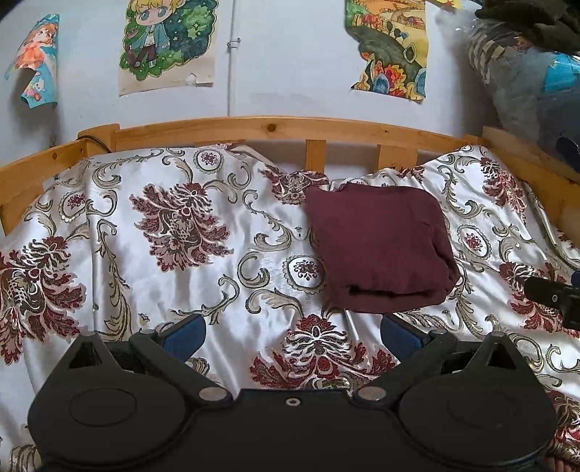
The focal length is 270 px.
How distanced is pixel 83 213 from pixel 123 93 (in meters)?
0.43

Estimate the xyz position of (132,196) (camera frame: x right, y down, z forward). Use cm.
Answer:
(-23.2, -7.8, 33.7)

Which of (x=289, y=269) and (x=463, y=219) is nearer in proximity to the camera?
(x=289, y=269)

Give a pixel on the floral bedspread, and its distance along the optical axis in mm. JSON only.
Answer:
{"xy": [181, 232], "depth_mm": 360}

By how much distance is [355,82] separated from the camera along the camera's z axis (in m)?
0.59

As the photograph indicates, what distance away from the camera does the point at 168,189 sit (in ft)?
1.30

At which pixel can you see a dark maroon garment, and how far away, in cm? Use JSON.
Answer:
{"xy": [381, 247], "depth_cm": 34.1}

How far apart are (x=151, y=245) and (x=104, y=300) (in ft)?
0.39

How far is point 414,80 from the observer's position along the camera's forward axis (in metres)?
0.60

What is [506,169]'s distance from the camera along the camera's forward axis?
19.80 inches

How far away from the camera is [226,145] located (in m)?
0.55

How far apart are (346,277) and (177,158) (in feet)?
1.22

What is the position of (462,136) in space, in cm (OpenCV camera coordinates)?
(54.0, -36.3, 68.6)

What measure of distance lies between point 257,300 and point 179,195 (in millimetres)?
224

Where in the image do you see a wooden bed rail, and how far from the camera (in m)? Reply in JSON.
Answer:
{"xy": [276, 127], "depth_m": 0.561}

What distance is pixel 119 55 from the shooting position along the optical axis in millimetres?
440

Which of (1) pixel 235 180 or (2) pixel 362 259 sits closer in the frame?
(2) pixel 362 259

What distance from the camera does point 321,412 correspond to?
0.175 feet

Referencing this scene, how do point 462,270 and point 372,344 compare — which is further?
point 462,270

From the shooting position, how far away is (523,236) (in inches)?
15.56
